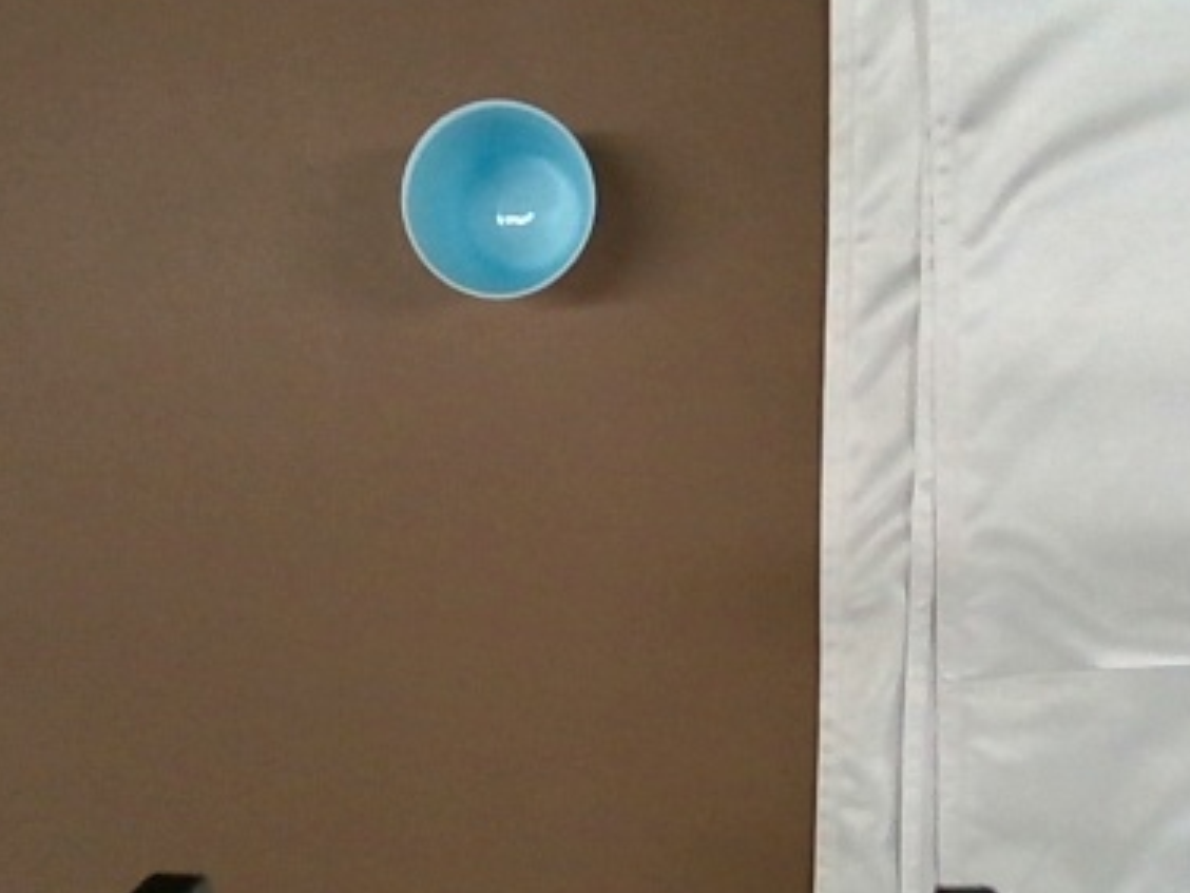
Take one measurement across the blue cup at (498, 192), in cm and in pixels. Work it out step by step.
True size: about 8.3 cm
Opposite edges: (498, 102), (498, 299)
Size in pixels = 299 - 102 = 197 px
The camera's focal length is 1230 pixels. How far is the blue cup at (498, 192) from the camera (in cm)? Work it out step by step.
Depth = focal length * true size / size in pixels = 1230 * 8.3 / 197 = 51.8 cm
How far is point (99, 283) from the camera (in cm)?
57.2
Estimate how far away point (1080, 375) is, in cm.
56.7
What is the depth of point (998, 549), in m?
0.580
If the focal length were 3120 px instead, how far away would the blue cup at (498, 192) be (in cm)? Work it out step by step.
Depth = focal length * true size / size in pixels = 3120 * 8.3 / 197 = 131.5 cm
